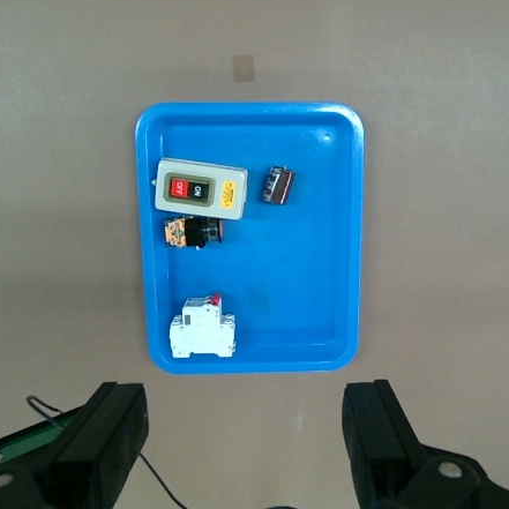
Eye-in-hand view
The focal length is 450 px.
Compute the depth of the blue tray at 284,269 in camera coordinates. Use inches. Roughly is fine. It's roughly 23 in from the lens.
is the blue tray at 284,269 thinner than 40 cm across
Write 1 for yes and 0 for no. 1
